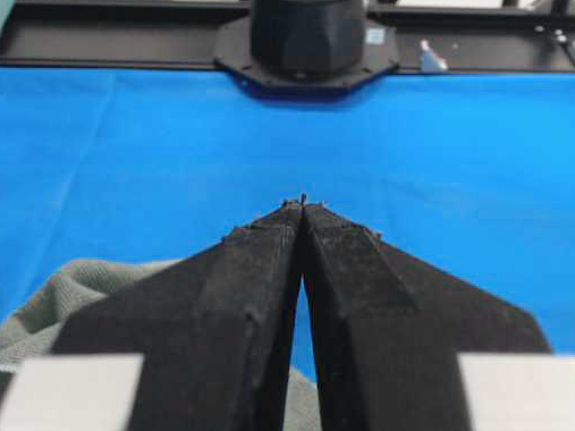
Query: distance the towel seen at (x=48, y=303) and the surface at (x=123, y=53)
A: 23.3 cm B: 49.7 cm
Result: B: 49.7 cm
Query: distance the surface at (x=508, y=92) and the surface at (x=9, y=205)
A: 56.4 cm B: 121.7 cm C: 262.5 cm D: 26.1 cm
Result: A: 56.4 cm
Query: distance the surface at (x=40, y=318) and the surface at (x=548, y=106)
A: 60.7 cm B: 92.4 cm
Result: A: 60.7 cm
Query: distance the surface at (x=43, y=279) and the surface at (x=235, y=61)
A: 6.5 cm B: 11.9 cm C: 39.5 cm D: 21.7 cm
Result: C: 39.5 cm
